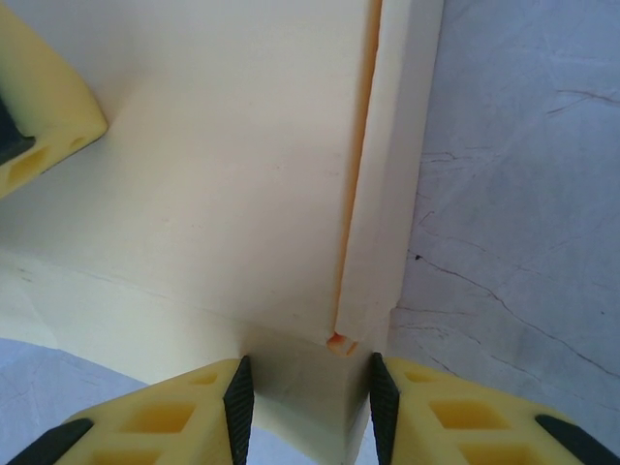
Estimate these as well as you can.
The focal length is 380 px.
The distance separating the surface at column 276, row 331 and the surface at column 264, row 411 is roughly 28 mm.
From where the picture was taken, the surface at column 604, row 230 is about 86 mm away.
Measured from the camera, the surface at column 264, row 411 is 99 mm away.
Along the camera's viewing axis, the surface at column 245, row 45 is 79 mm out.
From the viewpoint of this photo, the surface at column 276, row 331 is 86 mm away.
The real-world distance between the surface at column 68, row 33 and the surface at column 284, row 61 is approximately 68 mm.
